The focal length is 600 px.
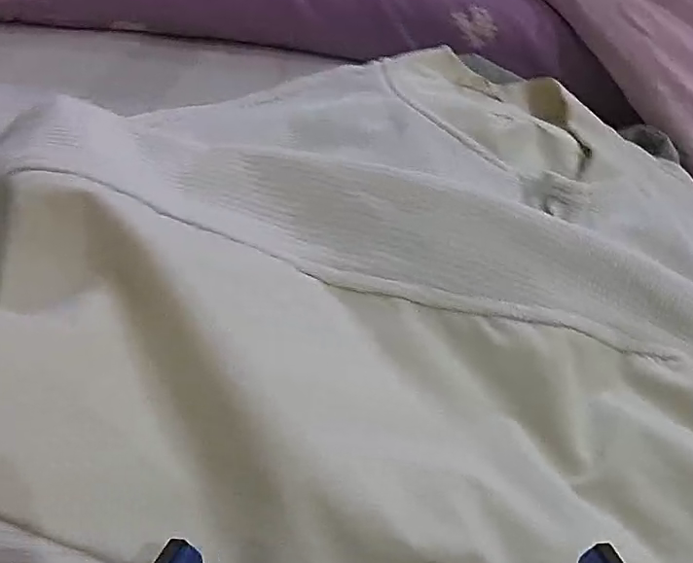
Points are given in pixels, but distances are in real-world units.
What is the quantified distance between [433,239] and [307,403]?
10.7 centimetres

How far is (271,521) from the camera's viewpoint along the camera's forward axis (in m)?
0.13

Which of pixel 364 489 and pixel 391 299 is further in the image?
pixel 391 299

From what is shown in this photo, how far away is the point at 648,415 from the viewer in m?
0.22

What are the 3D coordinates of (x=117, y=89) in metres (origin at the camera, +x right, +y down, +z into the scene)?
(-0.140, -0.123, 0.338)

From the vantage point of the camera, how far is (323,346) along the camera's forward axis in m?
0.18

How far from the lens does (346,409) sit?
0.16 m

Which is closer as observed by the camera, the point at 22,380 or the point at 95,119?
the point at 22,380

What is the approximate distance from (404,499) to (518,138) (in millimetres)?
221

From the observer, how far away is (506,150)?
0.29 m

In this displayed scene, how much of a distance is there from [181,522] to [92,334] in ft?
0.19

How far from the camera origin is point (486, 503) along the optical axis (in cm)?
16.4

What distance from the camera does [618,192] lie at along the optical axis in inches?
11.90

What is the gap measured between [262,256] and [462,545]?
0.12m

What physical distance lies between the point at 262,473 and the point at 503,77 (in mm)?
367

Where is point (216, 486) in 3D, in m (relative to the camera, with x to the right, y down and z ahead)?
(-0.031, 0.047, 0.131)

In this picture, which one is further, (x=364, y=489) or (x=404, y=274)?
(x=404, y=274)

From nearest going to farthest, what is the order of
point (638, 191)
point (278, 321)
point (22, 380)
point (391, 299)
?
point (22, 380) < point (278, 321) < point (391, 299) < point (638, 191)

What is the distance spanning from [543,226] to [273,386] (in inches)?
6.18

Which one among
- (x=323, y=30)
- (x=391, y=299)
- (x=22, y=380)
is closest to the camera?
(x=22, y=380)

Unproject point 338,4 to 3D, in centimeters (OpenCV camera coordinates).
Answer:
(-0.9, -21.4, 42.4)

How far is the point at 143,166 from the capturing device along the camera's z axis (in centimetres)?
22.5

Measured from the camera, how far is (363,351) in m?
0.19
